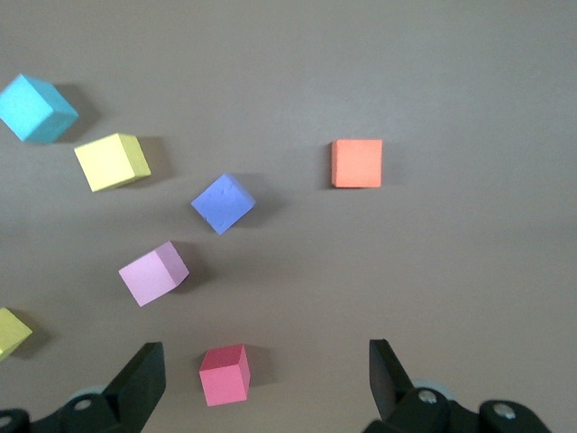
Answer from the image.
sideways offset the orange block at (357, 158) vs gripper
Measure in inches. right: 4.0
sideways offset the pink block at (159, 271) vs gripper
Measure in inches. left: 6.6
sideways offset the yellow block at (113, 161) vs gripper
Measure in inches. left: 8.7
sideways offset the cube at (225, 373) vs gripper
Measure in inches. left: 3.2
Along the approach axis only, how far from the fingertips to the cube at (225, 373), in inches? Just the number. 12.8
The cube at (225, 373): how far above or below the gripper axis, as the wrist camera sees it, in inches? down: 8.2
